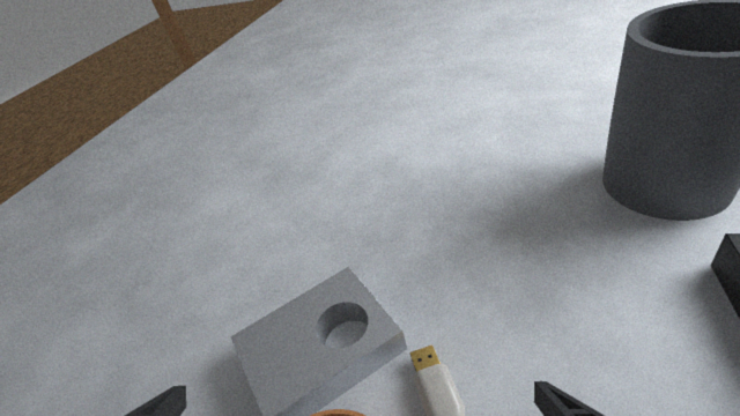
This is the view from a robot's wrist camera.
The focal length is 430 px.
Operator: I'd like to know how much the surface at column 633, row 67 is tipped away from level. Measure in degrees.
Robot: 90
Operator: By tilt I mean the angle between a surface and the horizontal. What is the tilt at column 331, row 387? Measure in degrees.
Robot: 90
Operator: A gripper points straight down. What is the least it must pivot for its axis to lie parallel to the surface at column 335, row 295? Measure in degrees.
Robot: 90
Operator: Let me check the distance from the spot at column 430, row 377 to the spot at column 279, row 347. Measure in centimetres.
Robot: 8
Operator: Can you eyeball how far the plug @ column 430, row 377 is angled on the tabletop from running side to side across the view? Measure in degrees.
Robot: 76
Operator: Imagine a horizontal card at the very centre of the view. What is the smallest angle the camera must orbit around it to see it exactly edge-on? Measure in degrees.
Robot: 39
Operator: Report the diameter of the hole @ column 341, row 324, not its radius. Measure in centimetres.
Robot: 3
